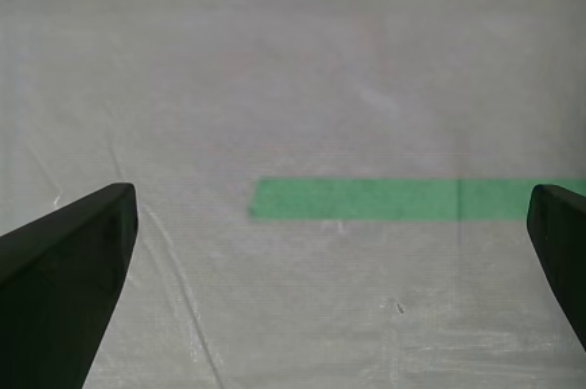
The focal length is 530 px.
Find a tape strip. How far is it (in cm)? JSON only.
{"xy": [281, 199], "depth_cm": 24.1}
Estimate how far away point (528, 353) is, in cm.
24.1
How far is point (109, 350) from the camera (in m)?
0.239
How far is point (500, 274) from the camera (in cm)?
24.1
